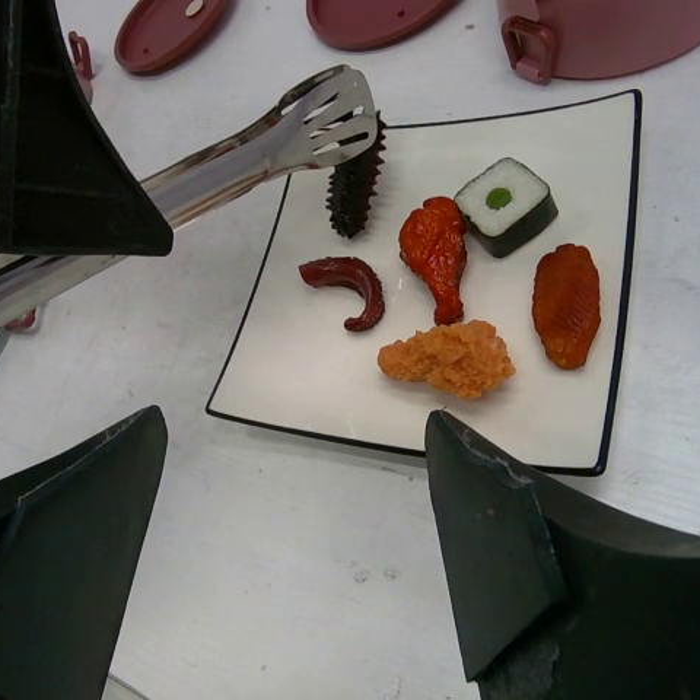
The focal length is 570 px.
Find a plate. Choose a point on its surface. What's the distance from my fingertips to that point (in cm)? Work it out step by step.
Where the fingertips would meet: pixel (294, 422), depth ≈ 14.9 cm
Plate: pixel (299, 375), depth ≈ 33.6 cm
Ahead = object depth - fingertip depth = 33.6 - 14.9 = 18.7 cm
Right of the fingertips ≈ -0.5 cm
Down from the fingertips ≈ -0.7 cm
Distance = sqrt(ahead^2 + right^2 + down^2) = sqrt(18.7^2 + (-0.5)^2 + (-0.7)^2) = 18.7 cm
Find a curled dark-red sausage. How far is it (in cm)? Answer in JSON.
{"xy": [352, 273], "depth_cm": 34.1}
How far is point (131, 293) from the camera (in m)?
0.442
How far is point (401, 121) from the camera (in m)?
0.401
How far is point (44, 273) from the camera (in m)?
0.233
